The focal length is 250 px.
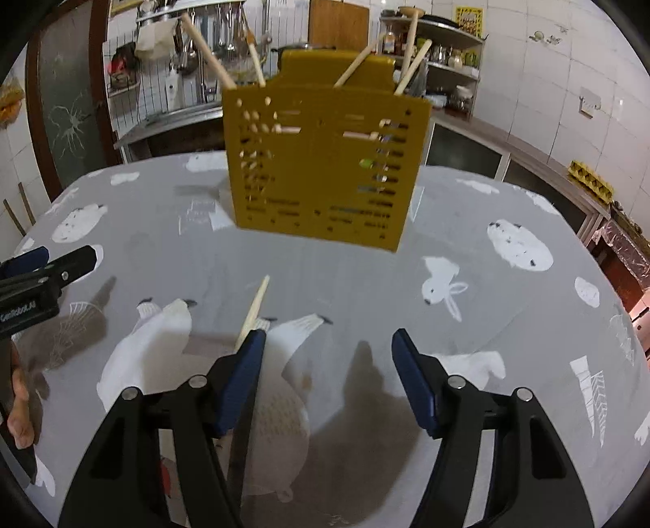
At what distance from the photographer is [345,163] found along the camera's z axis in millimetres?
173

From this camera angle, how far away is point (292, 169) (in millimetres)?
183

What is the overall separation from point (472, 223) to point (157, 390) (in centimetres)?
33.5

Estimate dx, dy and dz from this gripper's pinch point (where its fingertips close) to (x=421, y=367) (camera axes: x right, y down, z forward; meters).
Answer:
(0.035, 0.002, -0.044)

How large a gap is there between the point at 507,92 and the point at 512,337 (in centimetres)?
185.3

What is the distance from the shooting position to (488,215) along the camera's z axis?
10.79 inches

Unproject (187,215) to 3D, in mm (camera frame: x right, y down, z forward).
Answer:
(-150, -55, 238)

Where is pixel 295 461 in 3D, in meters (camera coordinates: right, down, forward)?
(-0.016, 0.099, 0.098)

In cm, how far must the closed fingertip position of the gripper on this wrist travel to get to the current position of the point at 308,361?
2.5

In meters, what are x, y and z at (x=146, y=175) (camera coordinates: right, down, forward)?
(-0.299, -0.153, 0.319)

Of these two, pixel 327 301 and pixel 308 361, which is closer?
pixel 308 361

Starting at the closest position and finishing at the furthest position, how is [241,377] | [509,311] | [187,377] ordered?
[241,377], [187,377], [509,311]

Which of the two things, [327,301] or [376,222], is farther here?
[376,222]

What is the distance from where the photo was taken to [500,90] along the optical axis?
3.493ft

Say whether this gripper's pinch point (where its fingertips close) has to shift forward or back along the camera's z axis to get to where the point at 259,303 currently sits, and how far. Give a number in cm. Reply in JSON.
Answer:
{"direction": "forward", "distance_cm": 4.0}

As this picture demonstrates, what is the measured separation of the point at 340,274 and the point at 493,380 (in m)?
0.140

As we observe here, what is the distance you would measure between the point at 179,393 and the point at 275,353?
0.083 metres

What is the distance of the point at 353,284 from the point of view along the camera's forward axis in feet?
0.608

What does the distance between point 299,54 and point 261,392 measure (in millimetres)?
276

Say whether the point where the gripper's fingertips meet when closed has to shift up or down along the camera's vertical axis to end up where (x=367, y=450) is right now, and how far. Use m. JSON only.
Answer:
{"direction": "down", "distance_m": 0.060}

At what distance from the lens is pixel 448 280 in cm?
19.3

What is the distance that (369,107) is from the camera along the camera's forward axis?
142mm

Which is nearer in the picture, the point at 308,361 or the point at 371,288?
the point at 308,361

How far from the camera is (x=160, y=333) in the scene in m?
0.143

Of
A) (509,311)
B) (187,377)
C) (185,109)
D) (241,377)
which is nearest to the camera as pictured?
(241,377)

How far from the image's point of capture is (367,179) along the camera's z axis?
0.587 feet

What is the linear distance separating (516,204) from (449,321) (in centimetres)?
30.4
